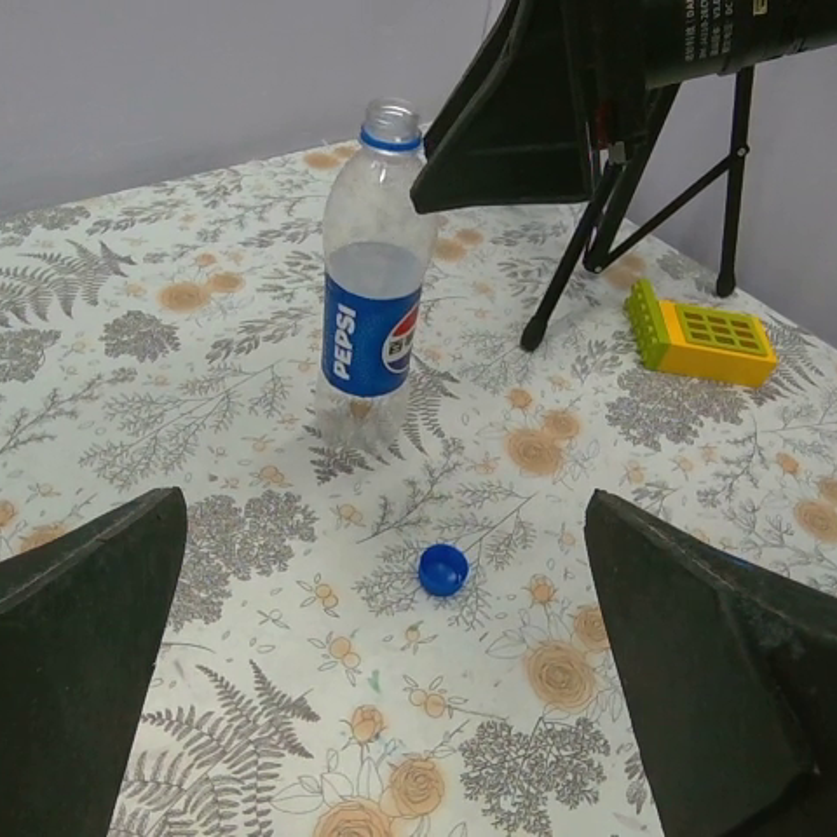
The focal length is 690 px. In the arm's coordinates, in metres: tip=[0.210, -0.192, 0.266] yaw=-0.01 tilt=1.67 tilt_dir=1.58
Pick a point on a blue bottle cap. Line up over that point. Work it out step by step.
Blue bottle cap: pixel (443, 567)
Where the gripper would land: (304, 830)
Gap right in the image ≈ 0.070 m
Gap up in the image ≈ 0.144 m
Image right, in the arm's axes = (cos(yaw), sin(yaw)) = (cos(-0.01), sin(-0.01)) = (1.000, -0.010)
Image up, in the arm's axes = (-sin(yaw), cos(yaw)) = (0.010, 1.000)
Move = gap right * image right + gap up * image up = 0.070 * (1.000, -0.010) + 0.144 * (0.010, 1.000) = (0.071, 0.143) m
Goal = tip + move = (0.210, -0.192) + (0.071, 0.143) = (0.281, -0.049) m
Length of the move = sqrt(0.071^2 + 0.143^2) = 0.160 m
Lined up before the move (within 0.02 m)? 0.160 >= 0.02, so no
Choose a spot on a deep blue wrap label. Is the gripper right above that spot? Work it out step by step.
Deep blue wrap label: pixel (368, 332)
Where the gripper would land: (304, 830)
Gap right in the image ≈ 0.006 m
Gap up in the image ≈ 0.225 m
Image right, in the arm's axes = (cos(yaw), sin(yaw)) = (cos(-0.01), sin(-0.01)) = (1.000, -0.010)
Image up, in the arm's axes = (-sin(yaw), cos(yaw)) = (0.010, 1.000)
Move = gap right * image right + gap up * image up = 0.006 * (1.000, -0.010) + 0.225 * (0.010, 1.000) = (0.008, 0.225) m
Goal = tip + move = (0.210, -0.192) + (0.008, 0.225) = (0.218, 0.033) m
Length of the move = sqrt(0.008^2 + 0.225^2) = 0.225 m
Lined up (within 0.02 m)? 0.225 >= 0.02, so no
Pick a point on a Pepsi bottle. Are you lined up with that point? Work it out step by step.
Pepsi bottle: pixel (377, 239)
Where the gripper would land: (304, 830)
Gap right in the image ≈ 0.002 m
Gap up in the image ≈ 0.221 m
Image right, in the arm's axes = (cos(yaw), sin(yaw)) = (cos(-0.01), sin(-0.01)) = (1.000, -0.010)
Image up, in the arm's axes = (-sin(yaw), cos(yaw)) = (0.010, 1.000)
Move = gap right * image right + gap up * image up = 0.002 * (1.000, -0.010) + 0.221 * (0.010, 1.000) = (0.004, 0.221) m
Goal = tip + move = (0.210, -0.192) + (0.004, 0.221) = (0.214, 0.029) m
Length of the move = sqrt(0.004^2 + 0.221^2) = 0.221 m
Lined up (within 0.02 m)? 0.221 >= 0.02, so no
